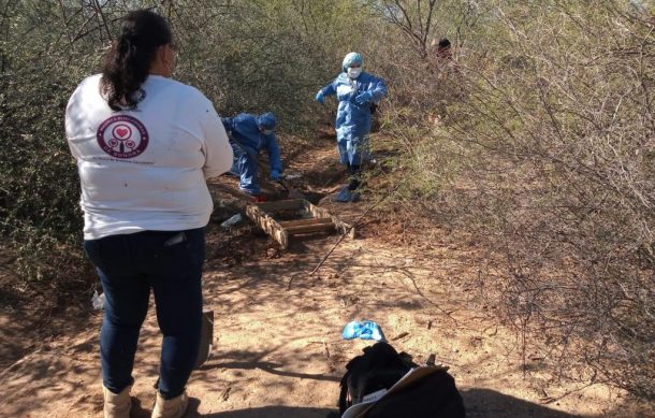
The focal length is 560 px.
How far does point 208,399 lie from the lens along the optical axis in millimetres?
2586

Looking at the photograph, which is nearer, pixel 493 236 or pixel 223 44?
pixel 493 236

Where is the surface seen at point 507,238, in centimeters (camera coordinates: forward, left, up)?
(289, -93, -15)

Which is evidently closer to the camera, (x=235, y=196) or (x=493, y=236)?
(x=493, y=236)

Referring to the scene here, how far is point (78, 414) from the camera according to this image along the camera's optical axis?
2.52 meters

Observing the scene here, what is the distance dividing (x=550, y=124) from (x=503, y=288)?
0.96m

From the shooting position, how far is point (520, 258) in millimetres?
2826

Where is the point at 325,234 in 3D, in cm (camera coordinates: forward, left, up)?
(476, 1, -22)

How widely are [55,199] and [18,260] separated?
0.45 m

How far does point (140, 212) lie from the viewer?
186 centimetres

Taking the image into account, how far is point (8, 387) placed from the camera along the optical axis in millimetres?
2744

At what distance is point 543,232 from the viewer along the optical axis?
105 inches

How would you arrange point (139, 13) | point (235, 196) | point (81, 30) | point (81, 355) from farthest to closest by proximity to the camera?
point (235, 196) → point (81, 30) → point (81, 355) → point (139, 13)

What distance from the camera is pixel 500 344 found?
2.98 m

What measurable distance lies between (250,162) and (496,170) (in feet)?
10.5

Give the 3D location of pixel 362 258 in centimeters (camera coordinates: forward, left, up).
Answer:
(420, -26, -37)

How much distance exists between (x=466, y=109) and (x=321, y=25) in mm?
6573

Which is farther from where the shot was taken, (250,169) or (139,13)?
(250,169)

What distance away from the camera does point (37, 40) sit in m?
4.60

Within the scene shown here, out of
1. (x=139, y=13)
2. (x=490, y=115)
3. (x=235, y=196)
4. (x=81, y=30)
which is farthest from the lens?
(x=235, y=196)

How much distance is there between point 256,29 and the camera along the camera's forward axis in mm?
7035

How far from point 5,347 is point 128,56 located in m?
2.23

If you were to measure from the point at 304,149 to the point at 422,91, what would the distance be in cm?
348
